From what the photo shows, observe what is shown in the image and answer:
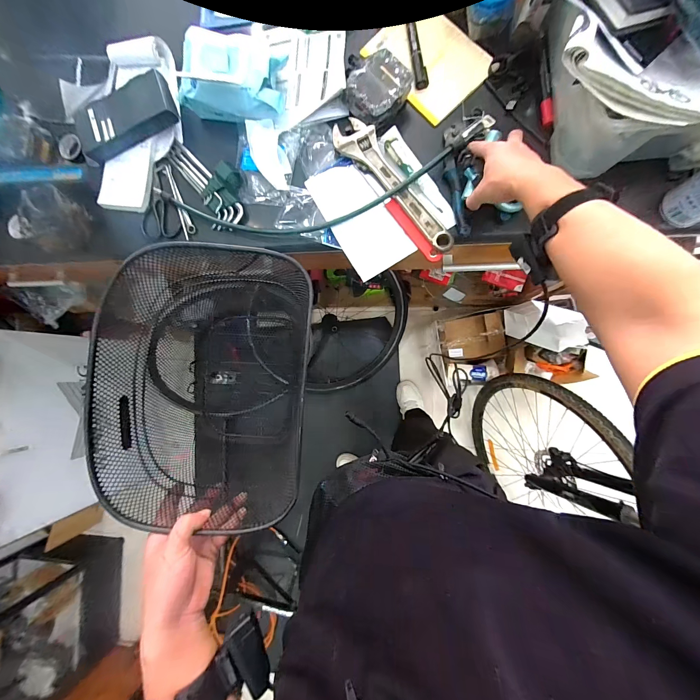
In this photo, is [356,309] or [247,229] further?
[356,309]

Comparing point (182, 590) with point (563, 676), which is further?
point (182, 590)

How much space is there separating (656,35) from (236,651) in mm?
839

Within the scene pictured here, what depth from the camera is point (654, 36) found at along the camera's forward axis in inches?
13.89

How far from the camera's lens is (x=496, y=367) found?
1.154m

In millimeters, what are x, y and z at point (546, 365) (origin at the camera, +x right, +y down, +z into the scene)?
(676, 54, 1047)

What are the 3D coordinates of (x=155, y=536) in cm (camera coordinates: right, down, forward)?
(-22.4, 21.4, 34.9)

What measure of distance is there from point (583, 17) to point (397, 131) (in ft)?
0.869

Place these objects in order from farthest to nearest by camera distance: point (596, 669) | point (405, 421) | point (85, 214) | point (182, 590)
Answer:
point (405, 421) > point (85, 214) > point (182, 590) > point (596, 669)

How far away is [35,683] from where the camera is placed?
1228mm

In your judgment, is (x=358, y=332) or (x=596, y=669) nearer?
(x=596, y=669)

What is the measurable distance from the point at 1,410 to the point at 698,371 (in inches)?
59.63

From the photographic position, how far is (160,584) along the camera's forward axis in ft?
1.006

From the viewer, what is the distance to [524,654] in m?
0.152

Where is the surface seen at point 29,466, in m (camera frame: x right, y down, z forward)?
(-1.020, 0.371, 0.969)

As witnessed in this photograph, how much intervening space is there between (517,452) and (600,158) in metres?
0.937

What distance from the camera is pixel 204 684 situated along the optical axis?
29.6 centimetres

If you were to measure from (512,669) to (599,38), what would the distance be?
0.590 meters

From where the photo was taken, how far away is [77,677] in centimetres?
134.4

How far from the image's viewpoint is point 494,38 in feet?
1.743

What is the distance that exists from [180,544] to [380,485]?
240 mm

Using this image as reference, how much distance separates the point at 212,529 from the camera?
14.52 inches

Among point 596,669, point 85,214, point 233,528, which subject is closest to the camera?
point 596,669
